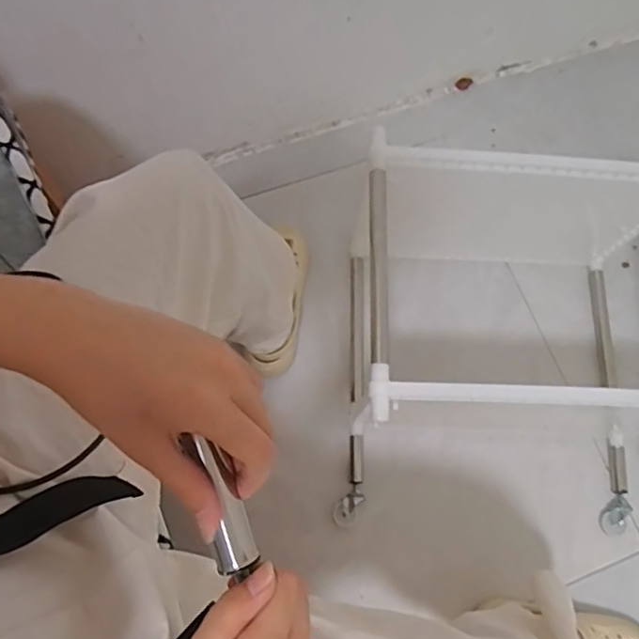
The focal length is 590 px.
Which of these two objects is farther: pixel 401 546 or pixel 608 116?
pixel 608 116

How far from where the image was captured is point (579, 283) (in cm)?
102.8

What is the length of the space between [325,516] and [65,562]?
1.713 feet

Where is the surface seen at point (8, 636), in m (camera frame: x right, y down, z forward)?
(-0.186, 0.191, 0.348)

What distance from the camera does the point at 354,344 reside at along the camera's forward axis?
980mm

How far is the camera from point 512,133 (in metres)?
1.145

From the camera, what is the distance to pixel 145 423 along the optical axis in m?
0.266

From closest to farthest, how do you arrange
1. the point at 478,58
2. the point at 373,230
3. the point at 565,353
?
the point at 373,230, the point at 565,353, the point at 478,58

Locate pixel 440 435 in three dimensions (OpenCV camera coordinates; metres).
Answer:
(0.193, 0.186, 0.921)

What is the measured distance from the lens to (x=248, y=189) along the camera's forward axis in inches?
41.64

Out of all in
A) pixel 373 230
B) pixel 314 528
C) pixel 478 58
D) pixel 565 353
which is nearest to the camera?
pixel 373 230

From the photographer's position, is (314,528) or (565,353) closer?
(314,528)

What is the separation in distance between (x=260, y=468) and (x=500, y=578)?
77.3 centimetres

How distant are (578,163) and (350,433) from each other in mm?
508

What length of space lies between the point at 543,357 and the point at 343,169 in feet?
1.579

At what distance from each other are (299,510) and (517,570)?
35.8 centimetres

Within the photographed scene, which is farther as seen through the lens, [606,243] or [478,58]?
[478,58]

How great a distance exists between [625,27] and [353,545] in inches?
47.29

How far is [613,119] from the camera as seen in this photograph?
1173 millimetres

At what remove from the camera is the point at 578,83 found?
117.3 centimetres

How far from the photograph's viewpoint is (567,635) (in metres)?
0.567

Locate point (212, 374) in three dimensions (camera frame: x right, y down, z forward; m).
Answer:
(-0.048, 0.025, 0.266)

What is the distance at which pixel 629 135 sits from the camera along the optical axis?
1173mm
